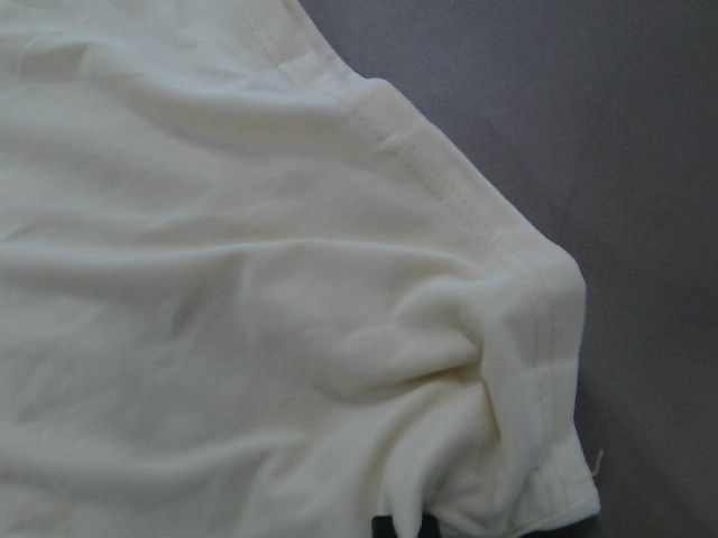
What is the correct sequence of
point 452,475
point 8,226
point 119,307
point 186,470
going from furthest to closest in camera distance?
point 8,226, point 119,307, point 186,470, point 452,475

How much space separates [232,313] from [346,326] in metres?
0.046

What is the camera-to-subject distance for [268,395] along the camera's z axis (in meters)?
0.191

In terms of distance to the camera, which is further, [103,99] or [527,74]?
[103,99]

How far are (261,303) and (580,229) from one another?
0.410 feet

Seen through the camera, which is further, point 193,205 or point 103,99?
point 103,99

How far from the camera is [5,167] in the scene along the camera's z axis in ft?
0.809

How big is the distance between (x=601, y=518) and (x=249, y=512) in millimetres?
118

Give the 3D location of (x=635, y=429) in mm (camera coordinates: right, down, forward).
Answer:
(93, 55, 175)

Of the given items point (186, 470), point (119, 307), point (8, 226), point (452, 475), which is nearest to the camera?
point (452, 475)

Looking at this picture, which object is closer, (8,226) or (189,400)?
(189,400)

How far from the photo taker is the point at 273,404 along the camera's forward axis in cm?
19.0

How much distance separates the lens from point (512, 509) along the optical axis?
6.47 inches

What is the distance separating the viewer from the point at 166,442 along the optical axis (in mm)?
193

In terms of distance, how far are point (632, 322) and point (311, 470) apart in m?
0.125

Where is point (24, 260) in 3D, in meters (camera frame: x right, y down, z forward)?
(-0.146, -0.003, 0.225)

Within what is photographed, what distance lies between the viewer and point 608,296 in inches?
7.44

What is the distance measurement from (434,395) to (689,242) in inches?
4.29

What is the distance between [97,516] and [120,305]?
79mm

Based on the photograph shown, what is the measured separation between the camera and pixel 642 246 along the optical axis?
0.629 ft

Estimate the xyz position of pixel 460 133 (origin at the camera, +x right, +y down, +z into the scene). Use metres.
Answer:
(0.042, -0.057, 0.220)

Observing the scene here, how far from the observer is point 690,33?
0.212 metres

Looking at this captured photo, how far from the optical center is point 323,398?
18.7 centimetres
